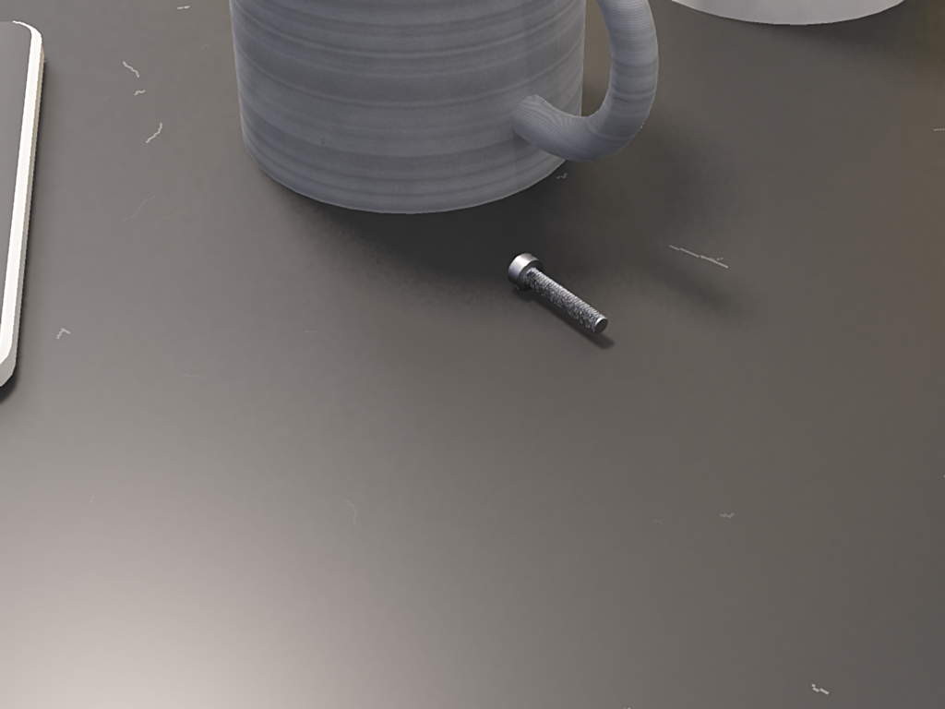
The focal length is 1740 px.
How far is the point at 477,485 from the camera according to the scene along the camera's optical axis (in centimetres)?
33.1

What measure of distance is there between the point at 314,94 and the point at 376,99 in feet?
0.050

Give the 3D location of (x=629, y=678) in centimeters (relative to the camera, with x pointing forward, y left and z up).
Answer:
(29.3, -2.7, -5.5)

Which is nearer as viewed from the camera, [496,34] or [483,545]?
[483,545]

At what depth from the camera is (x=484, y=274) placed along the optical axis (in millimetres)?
384

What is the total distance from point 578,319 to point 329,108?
0.076 m

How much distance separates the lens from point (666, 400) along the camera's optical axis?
35.0 centimetres

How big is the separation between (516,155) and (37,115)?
0.123 meters

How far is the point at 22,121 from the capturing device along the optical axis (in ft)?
1.376

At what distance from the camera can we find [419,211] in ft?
1.320

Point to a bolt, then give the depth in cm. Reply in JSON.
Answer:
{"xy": [534, 278], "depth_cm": 37.4}

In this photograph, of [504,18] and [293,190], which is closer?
[504,18]

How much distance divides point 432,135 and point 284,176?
4.1 cm

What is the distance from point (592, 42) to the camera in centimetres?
46.6

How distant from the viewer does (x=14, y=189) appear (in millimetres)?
396

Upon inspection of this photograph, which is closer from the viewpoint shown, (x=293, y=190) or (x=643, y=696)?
(x=643, y=696)

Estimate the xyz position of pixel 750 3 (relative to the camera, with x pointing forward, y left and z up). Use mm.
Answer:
(472, -76, 95)

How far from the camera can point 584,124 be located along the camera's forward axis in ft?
1.245
